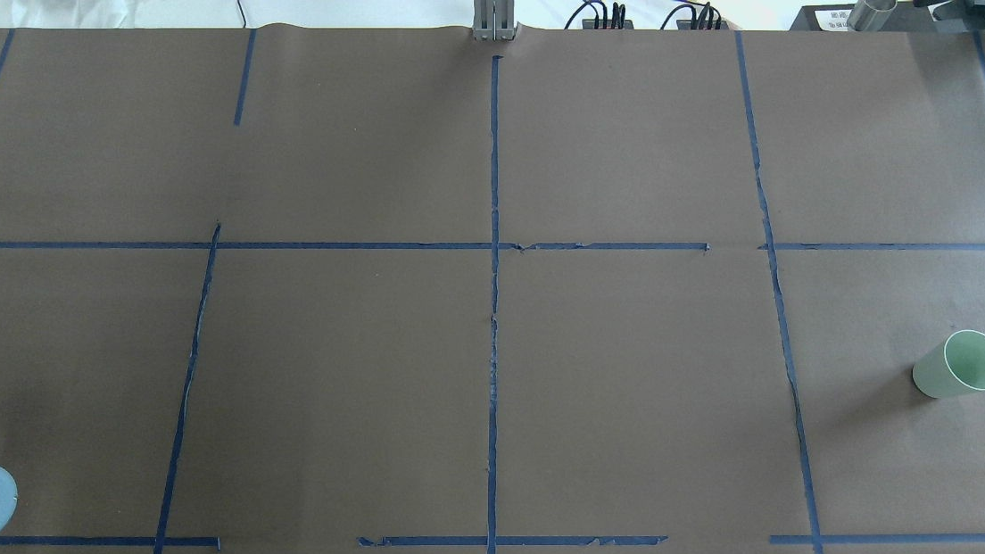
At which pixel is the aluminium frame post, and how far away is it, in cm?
(492, 20), 99.1 cm
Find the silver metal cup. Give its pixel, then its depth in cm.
(866, 15), 107.7 cm
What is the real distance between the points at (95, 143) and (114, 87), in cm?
10.5
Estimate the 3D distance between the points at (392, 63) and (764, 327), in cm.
71.0
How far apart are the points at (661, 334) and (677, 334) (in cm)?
2.2
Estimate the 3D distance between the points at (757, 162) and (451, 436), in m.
0.613
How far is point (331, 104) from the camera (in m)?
0.981
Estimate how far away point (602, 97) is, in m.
0.992
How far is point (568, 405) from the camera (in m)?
0.819
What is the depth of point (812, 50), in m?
1.026
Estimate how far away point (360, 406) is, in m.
0.815
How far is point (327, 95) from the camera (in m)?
0.986
